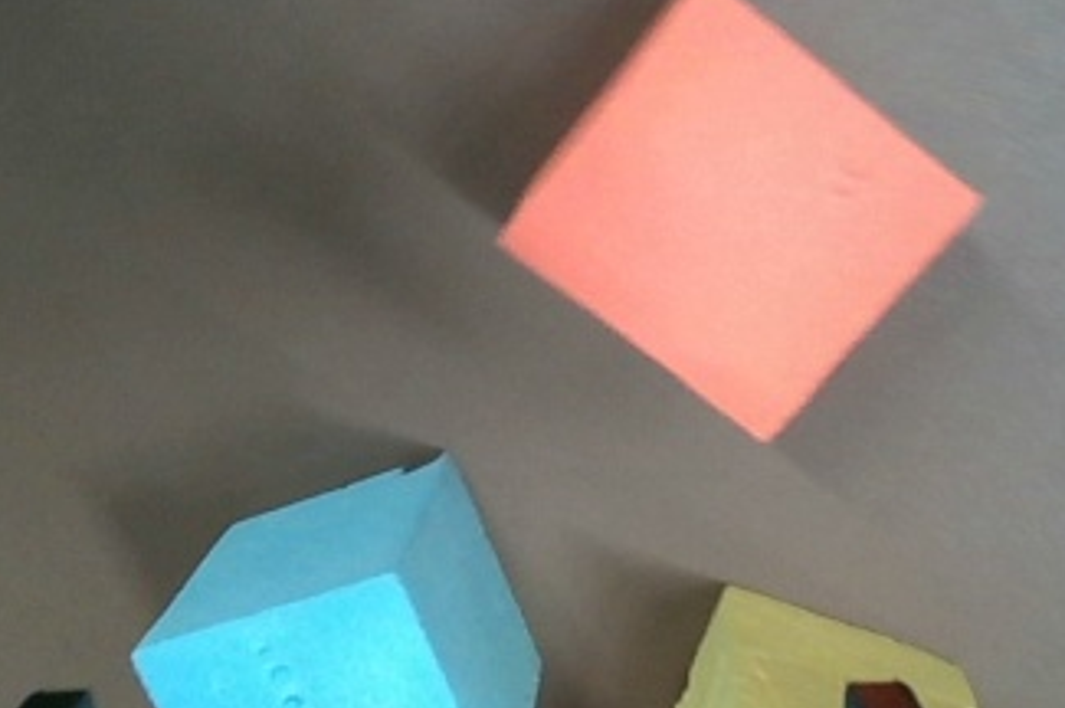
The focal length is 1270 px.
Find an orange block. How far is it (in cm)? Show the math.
Pixel: (729, 204)
Opposite edges: (594, 101), (877, 320)
Apparent size = √((877 - 594)² + (320 - 101)²) = 358 px
True size ≈ 6.2 cm
Depth = focal length · true size / apparent size = 1270 · 6.2 / 358 = 22.0 cm
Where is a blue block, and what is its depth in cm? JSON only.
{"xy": [342, 670], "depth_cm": 24.0}
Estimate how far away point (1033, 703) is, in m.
0.30
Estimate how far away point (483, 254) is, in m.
0.29
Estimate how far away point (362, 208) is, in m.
0.29
